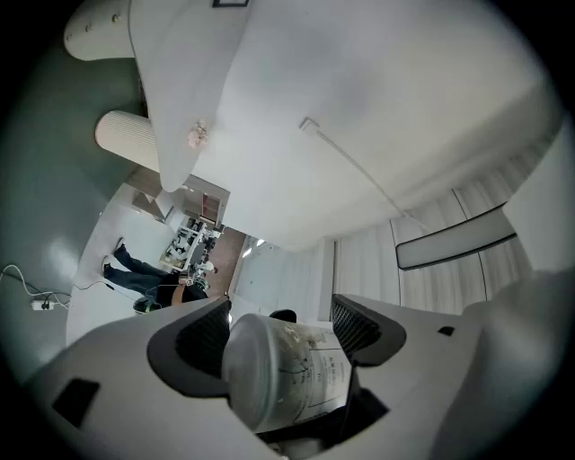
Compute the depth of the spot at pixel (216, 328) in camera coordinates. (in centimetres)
6.1cm
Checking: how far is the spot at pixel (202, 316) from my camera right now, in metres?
0.051m
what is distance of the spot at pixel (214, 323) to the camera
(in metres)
0.060m
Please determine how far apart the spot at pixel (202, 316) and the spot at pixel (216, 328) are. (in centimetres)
1.7cm
